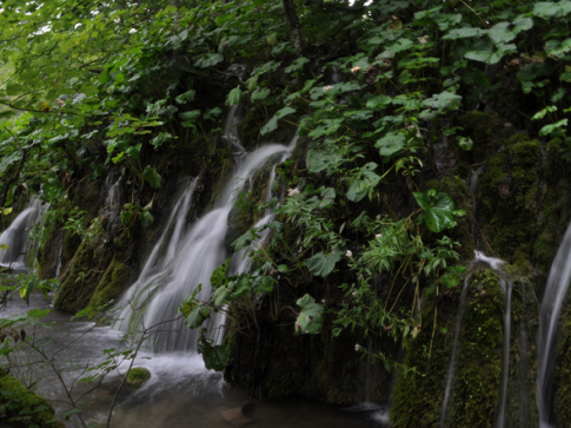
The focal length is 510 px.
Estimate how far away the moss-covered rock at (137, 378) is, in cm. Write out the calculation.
Edge pixels: (126, 376), (151, 376)
Physical span ≈ 22.3 cm
Apparent span = 151 − 126 = 25 px
Distance = focal length × physical span / apparent span = 510 × 22.3 / 25 = 454.9 cm
